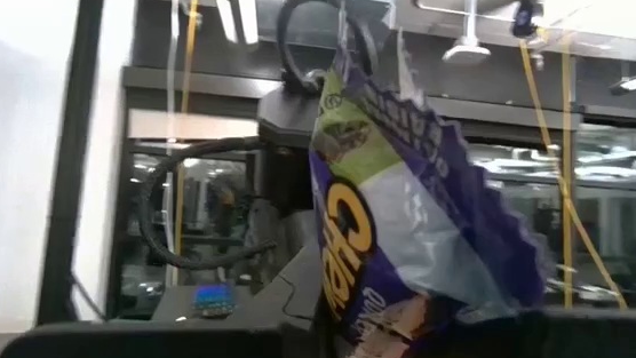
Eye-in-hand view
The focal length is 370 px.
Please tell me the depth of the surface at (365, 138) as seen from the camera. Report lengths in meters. 0.063 m from the camera.
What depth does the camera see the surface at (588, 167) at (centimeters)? That's 353.7 cm.
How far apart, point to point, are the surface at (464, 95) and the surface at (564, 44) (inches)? They're about 40.3 in apart.
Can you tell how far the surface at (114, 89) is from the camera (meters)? It's about 3.238 m away.
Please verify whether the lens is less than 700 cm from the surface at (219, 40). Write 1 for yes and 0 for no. 1
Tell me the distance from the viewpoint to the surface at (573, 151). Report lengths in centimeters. Around 353.6 cm.
